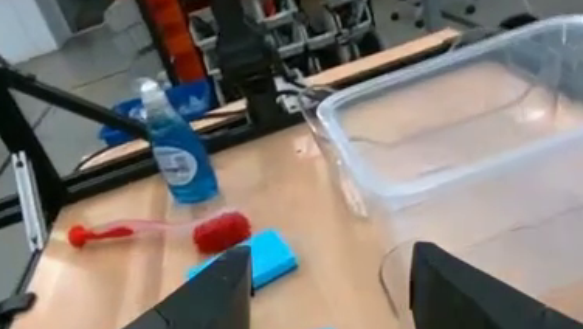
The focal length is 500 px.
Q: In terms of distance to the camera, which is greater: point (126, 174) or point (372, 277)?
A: point (126, 174)
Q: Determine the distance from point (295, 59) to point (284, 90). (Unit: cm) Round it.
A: 158
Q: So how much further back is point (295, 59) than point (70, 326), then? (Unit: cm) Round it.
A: 181
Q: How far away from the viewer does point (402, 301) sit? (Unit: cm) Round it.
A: 43
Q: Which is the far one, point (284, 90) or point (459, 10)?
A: point (459, 10)
